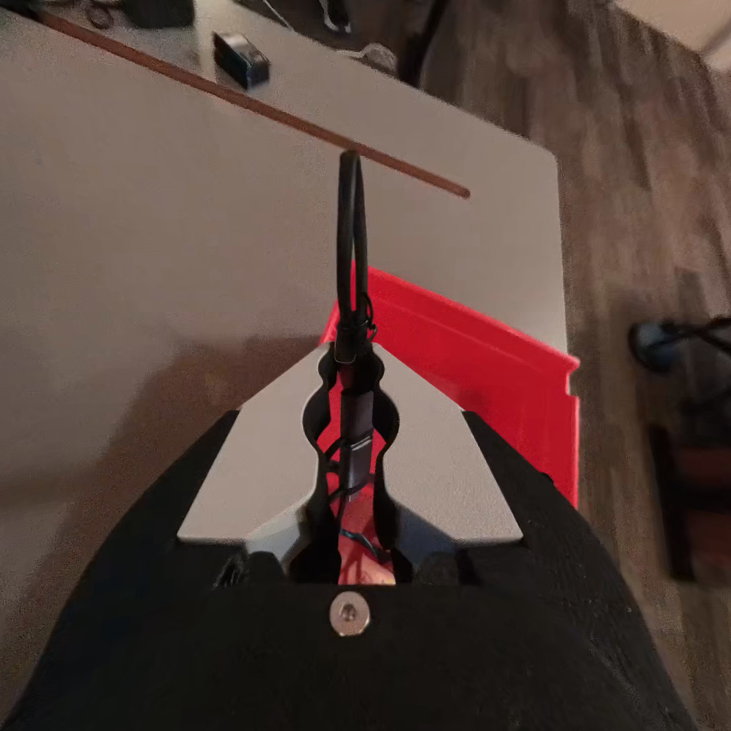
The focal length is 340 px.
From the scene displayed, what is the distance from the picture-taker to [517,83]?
2.031 metres

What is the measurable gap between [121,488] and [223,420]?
0.231 m

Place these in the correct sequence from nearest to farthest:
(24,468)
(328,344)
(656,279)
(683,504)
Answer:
(328,344), (24,468), (683,504), (656,279)

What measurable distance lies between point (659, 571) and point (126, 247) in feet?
5.814

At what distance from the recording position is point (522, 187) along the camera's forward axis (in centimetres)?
53.0

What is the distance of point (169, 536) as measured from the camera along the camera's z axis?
62mm

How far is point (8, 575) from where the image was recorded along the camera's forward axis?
0.214 m

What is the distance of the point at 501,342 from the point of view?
29.8 centimetres

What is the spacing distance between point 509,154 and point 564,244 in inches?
53.51

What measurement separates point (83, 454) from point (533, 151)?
0.708 metres

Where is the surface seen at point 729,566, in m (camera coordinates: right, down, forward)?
(1.380, 0.772, 1.336)

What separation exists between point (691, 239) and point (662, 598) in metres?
1.914

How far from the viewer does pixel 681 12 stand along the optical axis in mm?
2830

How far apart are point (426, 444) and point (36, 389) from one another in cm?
31.9

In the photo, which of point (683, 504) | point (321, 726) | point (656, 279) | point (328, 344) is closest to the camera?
point (321, 726)

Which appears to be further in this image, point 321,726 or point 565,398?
point 565,398

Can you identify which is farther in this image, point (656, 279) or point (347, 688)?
point (656, 279)

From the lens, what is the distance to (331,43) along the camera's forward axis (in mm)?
1641

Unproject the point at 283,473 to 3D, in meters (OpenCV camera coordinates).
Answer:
(-0.019, 0.025, 0.076)

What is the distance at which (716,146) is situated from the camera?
255.5 cm

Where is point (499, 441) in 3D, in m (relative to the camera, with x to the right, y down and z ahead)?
(0.033, 0.019, 0.087)

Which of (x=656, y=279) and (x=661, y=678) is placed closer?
(x=661, y=678)

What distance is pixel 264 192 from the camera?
0.382 metres
